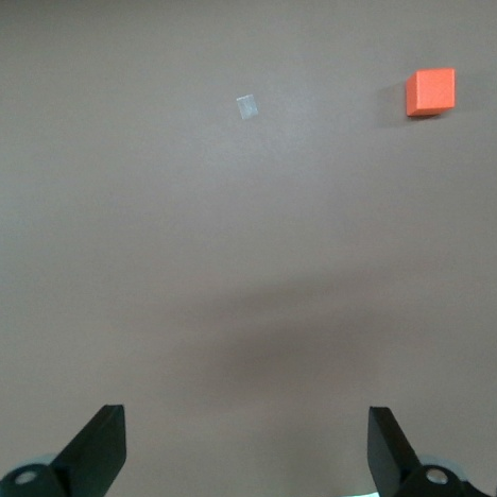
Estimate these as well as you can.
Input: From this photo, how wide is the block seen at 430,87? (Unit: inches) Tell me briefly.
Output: 2.3 inches, roughly.
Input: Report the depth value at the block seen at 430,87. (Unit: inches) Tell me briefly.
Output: About 20.6 inches from the camera.
